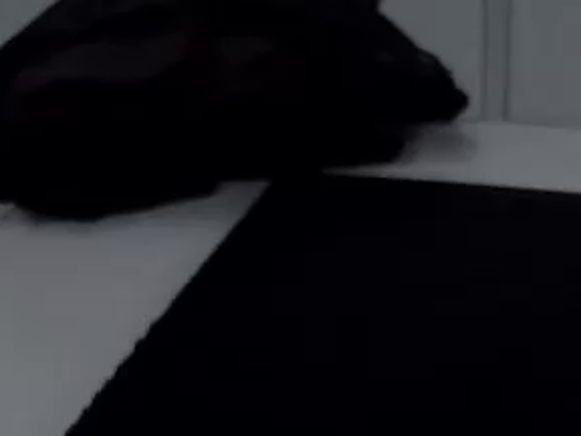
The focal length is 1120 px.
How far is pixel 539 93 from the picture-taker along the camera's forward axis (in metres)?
3.625

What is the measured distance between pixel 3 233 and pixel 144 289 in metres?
0.179

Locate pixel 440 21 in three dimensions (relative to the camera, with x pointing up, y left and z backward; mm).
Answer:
(661, -493, -3616)

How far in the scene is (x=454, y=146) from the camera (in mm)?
1052

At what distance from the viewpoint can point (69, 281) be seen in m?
0.760

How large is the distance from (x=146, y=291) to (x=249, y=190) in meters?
0.217

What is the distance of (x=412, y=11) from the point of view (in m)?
3.628

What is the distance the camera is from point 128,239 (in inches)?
32.90

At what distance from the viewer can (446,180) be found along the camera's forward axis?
90.2 centimetres

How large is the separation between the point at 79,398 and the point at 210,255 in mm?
190

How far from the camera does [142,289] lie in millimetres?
741

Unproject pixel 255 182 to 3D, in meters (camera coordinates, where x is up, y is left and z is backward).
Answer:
(0.030, 0.030, -0.953)

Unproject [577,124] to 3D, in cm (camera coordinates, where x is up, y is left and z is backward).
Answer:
(32.8, -96.1, -362.9)

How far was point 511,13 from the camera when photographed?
11.618ft

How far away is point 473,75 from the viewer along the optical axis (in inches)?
143.63

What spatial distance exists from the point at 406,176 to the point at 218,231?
0.202 meters
